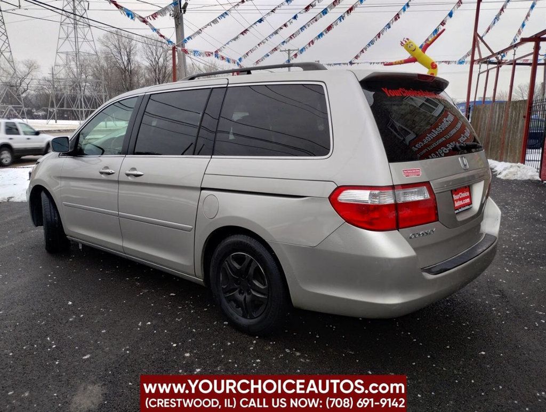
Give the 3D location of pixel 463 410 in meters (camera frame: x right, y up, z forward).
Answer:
(1.02, -1.09, 2.14)

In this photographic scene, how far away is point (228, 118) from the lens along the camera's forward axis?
2971 millimetres

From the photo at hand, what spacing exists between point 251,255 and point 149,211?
3.69 feet

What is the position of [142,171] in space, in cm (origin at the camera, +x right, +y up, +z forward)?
(-110, 29, 337)

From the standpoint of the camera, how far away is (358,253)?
2.22 meters

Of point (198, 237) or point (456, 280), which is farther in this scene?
point (198, 237)

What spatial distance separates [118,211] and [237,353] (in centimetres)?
177

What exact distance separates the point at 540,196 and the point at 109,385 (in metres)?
8.85

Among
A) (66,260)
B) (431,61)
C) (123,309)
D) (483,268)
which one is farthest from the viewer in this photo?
(431,61)

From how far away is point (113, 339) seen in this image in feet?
9.48

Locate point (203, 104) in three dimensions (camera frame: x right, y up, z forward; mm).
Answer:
(-543, 795, 3152)

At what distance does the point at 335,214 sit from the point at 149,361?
1.54m

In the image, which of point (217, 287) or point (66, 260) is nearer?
point (217, 287)

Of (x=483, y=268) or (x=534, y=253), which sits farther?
(x=534, y=253)

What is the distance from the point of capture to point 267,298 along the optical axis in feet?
8.75

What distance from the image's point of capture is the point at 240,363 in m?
2.57

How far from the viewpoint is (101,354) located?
269cm

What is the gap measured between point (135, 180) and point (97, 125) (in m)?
1.20

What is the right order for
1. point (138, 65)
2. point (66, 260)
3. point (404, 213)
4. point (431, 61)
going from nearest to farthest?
1. point (404, 213)
2. point (66, 260)
3. point (431, 61)
4. point (138, 65)

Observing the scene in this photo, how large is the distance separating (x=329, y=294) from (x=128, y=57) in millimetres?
64177

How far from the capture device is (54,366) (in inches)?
101

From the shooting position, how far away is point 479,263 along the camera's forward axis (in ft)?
8.87

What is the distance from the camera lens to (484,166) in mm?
2990
